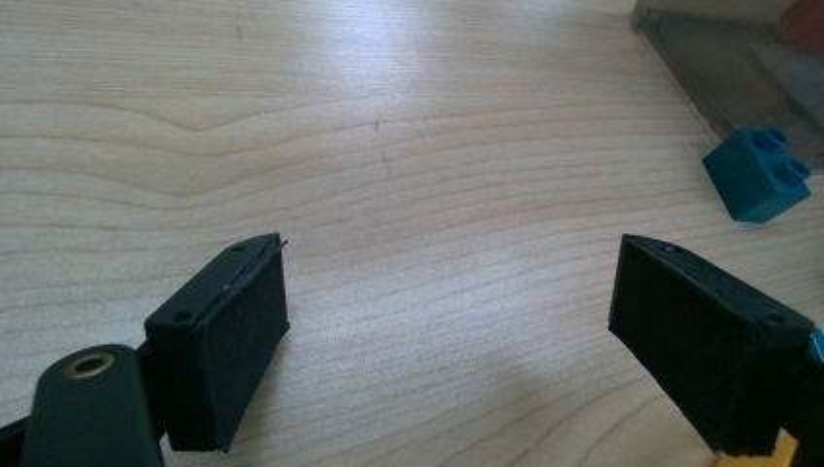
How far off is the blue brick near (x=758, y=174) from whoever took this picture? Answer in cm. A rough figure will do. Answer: Maybe 15 cm.
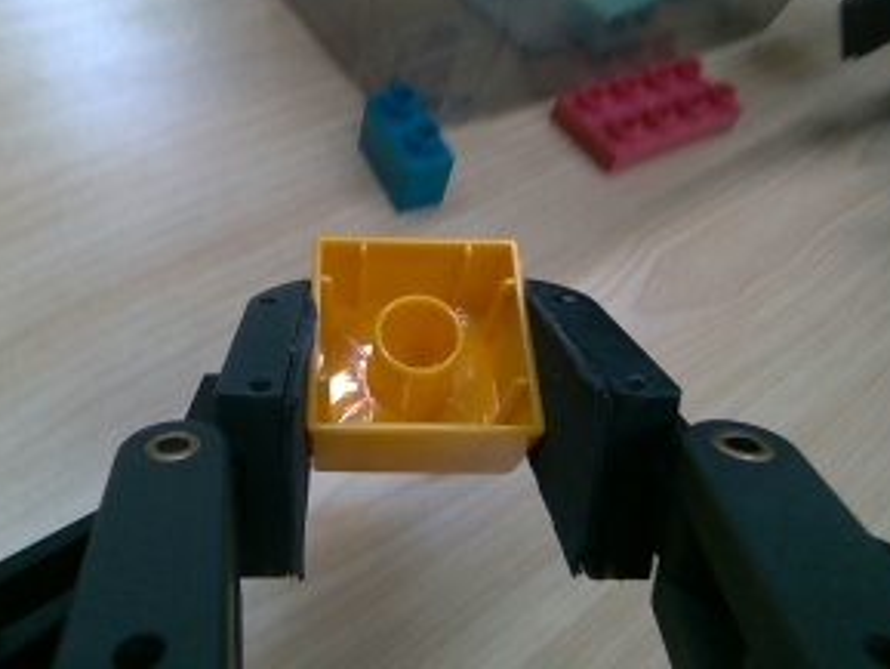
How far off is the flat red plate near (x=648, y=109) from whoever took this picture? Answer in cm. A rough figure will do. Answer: Maybe 23 cm.
